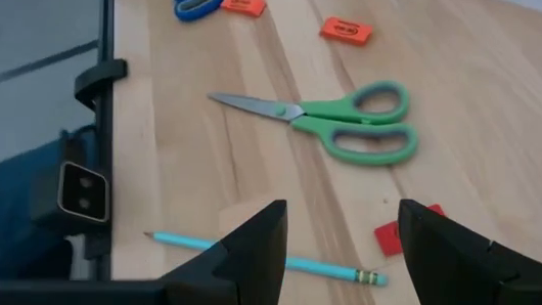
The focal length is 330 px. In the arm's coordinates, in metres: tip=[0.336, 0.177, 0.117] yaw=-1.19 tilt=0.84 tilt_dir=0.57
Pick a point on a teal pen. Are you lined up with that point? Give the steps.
Teal pen: pixel (351, 274)
Spot straight below the gripper: (367, 266)
Offset right in the picture ≈ -0.011 m
Offset up in the picture ≈ -0.005 m
Picture right, in the arm's axes = (cos(yaw), sin(yaw)) = (cos(-1.19), sin(-1.19)) = (0.372, -0.928)
Picture up, in the arm's axes = (-sin(yaw), cos(yaw)) = (0.928, 0.372)
Move = offset right · picture right + offset up · picture up = -0.011 · (0.372, -0.928) + (-0.005) · (0.928, 0.372) = (-0.009, 0.008) m
Target = tip + move = (0.336, 0.177) + (-0.009, 0.008) = (0.327, 0.185) m
Length of the move = √((-0.009)² + 0.008²) = 0.012 m
Lined up (within 0.02 m)? 0.012 < 0.02, so yes
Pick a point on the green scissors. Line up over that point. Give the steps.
Green scissors: pixel (332, 119)
Spot straight below the gripper: (367, 266)
Offset right in the picture ≈ -0.019 m
Offset up in the picture ≈ 0.116 m
Picture right, in the arm's axes = (cos(yaw), sin(yaw)) = (cos(-1.19), sin(-1.19)) = (0.372, -0.928)
Picture up, in the arm's axes = (-sin(yaw), cos(yaw)) = (0.928, 0.372)
Move = offset right · picture right + offset up · picture up = -0.019 · (0.372, -0.928) + 0.116 · (0.928, 0.372) = (0.101, 0.061) m
Target = tip + move = (0.336, 0.177) + (0.101, 0.061) = (0.437, 0.238) m
Length of the move = √(0.101² + 0.061²) = 0.118 m
Lined up before moving (within 0.02 m)? 0.118 ≥ 0.02, so no
